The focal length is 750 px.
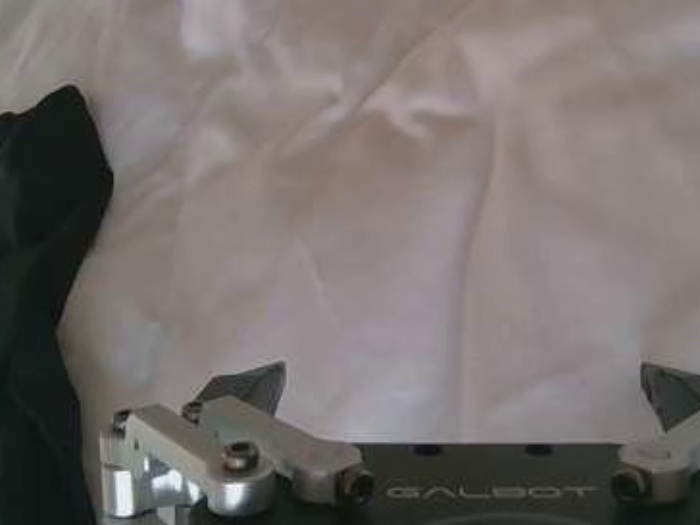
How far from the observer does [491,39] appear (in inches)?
12.46

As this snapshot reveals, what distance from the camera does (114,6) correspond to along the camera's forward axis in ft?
2.061

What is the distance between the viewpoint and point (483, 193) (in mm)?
276

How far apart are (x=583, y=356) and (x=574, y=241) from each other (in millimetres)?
40

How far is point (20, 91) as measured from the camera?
638mm

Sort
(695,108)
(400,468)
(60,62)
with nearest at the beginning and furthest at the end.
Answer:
(400,468)
(695,108)
(60,62)

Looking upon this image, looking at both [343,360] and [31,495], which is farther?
[31,495]

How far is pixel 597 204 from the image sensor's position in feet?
0.788

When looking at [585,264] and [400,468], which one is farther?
[585,264]

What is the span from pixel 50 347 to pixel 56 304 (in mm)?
42

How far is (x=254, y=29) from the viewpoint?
46.9cm

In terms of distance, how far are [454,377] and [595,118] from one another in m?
0.103

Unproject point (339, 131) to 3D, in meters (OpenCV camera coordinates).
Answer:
(-0.004, -0.062, 0.356)

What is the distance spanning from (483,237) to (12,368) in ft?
0.823

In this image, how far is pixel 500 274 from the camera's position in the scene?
0.836 feet

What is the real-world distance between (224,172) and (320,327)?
0.148m

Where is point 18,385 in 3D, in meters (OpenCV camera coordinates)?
(-0.151, 0.056, 0.367)

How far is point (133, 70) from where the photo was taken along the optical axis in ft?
1.816

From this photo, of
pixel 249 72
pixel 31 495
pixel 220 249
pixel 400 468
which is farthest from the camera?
pixel 249 72

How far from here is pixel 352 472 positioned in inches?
4.84

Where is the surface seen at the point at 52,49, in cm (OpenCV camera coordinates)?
(-25.1, -18.3, 65.5)

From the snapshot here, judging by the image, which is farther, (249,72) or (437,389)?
(249,72)

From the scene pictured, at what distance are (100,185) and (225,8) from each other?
14.5 cm
